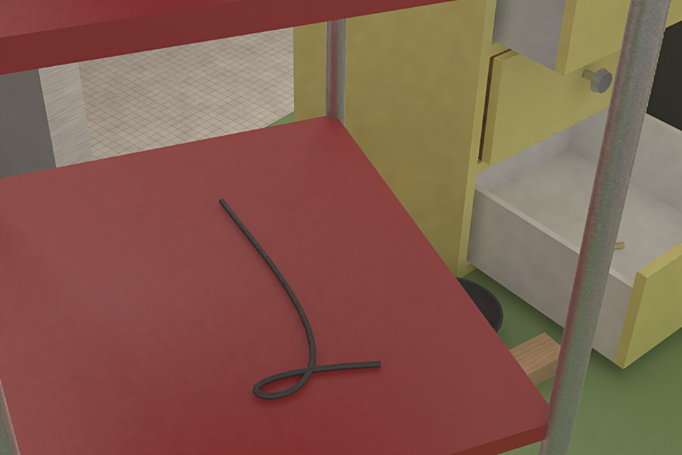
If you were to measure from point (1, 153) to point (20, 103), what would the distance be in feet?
0.76

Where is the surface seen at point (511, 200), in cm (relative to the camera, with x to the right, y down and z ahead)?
(21.2, -3.4, 129.0)

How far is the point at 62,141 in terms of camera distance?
7.347ft

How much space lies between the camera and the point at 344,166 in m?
0.82

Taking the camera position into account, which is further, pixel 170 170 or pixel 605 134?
pixel 170 170

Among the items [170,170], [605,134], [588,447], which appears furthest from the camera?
[588,447]

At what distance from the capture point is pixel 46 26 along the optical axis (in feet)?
1.17

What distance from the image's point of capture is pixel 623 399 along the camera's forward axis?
41.31 inches

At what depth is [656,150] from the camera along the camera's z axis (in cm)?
126.9

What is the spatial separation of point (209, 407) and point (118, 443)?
57mm

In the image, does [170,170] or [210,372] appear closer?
[210,372]

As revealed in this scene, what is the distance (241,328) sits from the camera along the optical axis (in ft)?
2.20

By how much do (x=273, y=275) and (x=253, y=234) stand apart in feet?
0.16

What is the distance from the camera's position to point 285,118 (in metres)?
1.47

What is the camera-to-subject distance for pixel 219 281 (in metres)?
0.71

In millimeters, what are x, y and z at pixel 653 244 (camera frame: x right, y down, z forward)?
(369, 21, 1224)

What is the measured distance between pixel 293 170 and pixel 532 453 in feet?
1.26

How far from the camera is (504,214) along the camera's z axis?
1.12 meters

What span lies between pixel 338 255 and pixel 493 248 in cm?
45.4

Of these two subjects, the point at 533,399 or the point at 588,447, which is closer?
the point at 533,399

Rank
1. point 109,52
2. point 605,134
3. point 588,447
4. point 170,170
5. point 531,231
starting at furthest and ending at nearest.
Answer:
point 531,231, point 588,447, point 170,170, point 605,134, point 109,52

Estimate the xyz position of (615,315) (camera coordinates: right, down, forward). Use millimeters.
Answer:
(277, 88, 1043)

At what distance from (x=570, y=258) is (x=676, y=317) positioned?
137mm
